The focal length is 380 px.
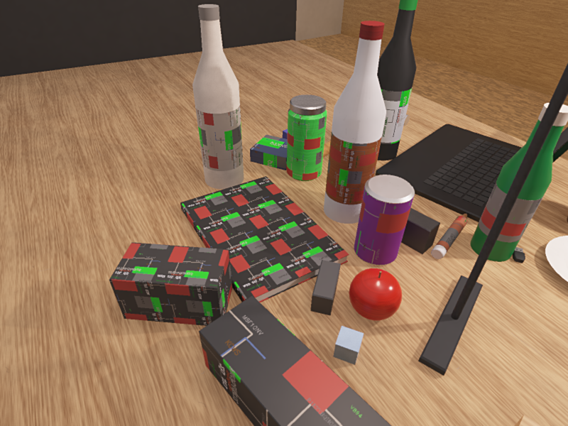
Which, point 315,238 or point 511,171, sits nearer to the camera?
point 511,171

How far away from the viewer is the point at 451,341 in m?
0.448

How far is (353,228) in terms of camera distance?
62.8 cm

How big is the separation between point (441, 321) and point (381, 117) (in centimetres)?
28.3

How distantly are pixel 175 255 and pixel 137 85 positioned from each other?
0.863 metres

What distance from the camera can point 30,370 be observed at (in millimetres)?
422

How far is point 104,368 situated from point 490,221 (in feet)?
1.777

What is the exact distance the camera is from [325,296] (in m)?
0.470

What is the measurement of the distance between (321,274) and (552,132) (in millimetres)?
332

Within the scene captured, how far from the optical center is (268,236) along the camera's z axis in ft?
1.922

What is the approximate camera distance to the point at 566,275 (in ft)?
1.758

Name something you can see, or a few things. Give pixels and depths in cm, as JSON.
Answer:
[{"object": "cube", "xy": [348, 345], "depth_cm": 42.5}, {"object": "bottle", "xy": [525, 197], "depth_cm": 50.0}, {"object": "plug", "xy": [518, 255], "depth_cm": 57.1}, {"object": "box", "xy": [172, 283], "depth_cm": 43.0}]

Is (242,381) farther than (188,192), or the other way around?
(188,192)

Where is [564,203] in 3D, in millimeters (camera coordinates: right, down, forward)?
(516, -18, 695)

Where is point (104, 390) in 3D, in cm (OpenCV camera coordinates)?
(-19.3, 19.1, 40.6)

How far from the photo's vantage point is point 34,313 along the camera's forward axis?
0.483m

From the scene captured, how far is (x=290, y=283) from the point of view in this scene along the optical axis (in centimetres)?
51.9

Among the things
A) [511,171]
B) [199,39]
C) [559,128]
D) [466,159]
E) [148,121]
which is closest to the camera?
[559,128]
